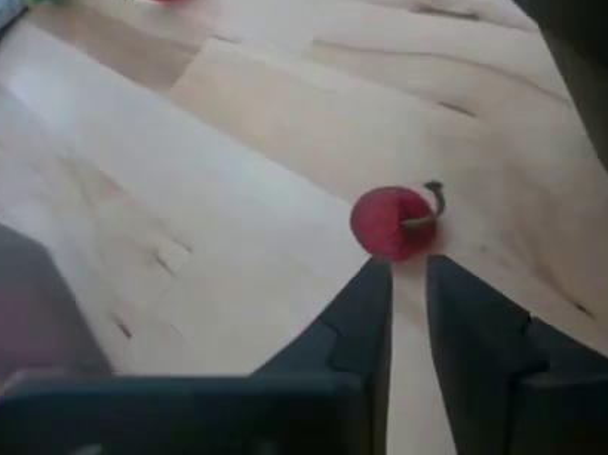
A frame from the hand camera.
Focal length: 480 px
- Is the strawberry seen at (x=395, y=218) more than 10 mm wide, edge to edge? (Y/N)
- Y
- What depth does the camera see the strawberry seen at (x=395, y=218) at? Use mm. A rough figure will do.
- 134 mm
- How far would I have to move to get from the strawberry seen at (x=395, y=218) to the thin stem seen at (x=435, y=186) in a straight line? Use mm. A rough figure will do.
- 21 mm
